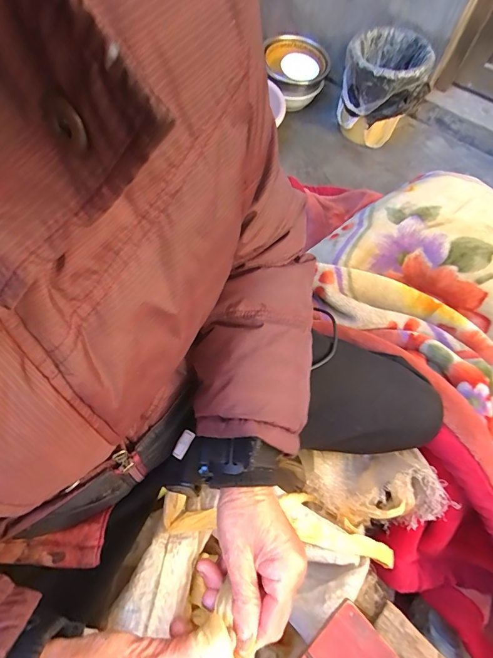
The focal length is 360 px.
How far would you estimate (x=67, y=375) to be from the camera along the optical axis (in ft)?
0.485

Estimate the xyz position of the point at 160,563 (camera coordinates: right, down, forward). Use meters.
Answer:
(-0.084, 0.228, 0.346)

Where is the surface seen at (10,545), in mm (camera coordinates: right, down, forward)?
(-187, 171, 282)

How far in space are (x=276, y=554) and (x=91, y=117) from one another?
0.877 feet

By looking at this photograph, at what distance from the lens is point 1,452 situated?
14.0 cm

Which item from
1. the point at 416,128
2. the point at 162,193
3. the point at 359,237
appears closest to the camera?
the point at 162,193

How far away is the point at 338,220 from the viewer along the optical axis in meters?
1.000

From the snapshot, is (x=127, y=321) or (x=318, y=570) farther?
(x=318, y=570)

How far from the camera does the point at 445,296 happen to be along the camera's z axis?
2.187 feet

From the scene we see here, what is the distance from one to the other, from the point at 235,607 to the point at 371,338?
1.429 ft

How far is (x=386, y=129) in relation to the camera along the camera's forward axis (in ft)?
3.587

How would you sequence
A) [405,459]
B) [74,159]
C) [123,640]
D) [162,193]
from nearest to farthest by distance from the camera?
1. [74,159]
2. [162,193]
3. [123,640]
4. [405,459]

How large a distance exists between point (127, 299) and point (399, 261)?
0.640 metres

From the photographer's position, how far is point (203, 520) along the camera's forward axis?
1.192 feet

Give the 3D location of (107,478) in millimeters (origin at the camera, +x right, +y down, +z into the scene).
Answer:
(-107, 114, 273)

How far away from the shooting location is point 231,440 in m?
0.270

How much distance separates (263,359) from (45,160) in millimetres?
203

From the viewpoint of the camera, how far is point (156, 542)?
35.3 centimetres

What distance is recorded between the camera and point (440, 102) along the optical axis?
3.849 ft

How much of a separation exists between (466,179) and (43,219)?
2.828ft

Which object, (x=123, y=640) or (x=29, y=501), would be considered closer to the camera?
(x=29, y=501)

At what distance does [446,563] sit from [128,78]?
0.658m
